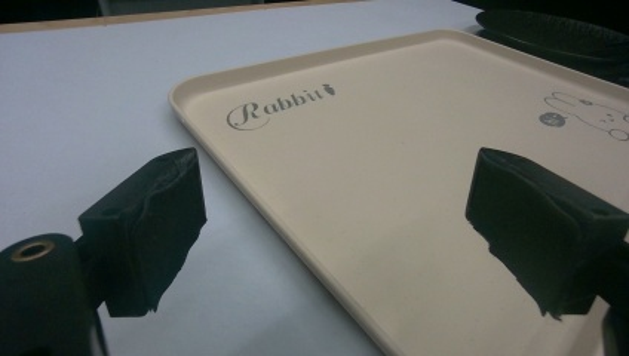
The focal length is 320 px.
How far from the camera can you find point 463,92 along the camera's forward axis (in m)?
0.302

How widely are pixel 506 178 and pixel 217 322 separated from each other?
10.9 centimetres

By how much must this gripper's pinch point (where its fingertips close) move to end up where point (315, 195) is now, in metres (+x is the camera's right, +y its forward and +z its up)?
(-0.004, 0.072, -0.014)

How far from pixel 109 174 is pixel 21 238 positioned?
0.048 metres

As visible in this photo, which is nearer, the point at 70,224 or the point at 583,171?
the point at 70,224

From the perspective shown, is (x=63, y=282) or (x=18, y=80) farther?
(x=18, y=80)

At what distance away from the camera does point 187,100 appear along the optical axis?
237mm

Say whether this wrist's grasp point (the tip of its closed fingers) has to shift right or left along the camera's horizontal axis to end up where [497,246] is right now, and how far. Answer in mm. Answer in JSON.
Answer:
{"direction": "right", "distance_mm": 43}

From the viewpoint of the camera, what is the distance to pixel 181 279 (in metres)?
0.133

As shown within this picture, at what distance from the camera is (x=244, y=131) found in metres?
0.218

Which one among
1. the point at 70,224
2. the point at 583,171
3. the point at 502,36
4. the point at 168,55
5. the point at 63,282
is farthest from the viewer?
the point at 502,36

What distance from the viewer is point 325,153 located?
0.684 ft

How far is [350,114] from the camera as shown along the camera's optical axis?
25.0 cm

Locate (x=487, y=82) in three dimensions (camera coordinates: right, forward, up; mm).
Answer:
(176, 326, 98)

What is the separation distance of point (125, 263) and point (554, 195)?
9.0 cm

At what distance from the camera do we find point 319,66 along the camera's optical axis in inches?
12.29

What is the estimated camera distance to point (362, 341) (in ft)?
0.401

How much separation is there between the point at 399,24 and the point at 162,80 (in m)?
0.357

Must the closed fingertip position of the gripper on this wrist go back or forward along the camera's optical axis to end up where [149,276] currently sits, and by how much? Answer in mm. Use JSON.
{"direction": "back", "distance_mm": 40}

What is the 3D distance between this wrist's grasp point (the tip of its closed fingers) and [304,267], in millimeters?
59

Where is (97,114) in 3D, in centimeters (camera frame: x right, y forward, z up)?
(-14.6, 21.5, 4.3)

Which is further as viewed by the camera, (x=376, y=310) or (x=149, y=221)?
(x=376, y=310)

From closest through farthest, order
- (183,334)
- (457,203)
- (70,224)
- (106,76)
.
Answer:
(183,334) < (70,224) < (457,203) < (106,76)

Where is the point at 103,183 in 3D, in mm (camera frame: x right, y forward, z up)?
(-112, 169, -3)

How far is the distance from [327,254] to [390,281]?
31 millimetres

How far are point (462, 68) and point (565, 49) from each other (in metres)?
0.204

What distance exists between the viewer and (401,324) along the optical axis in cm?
12.8
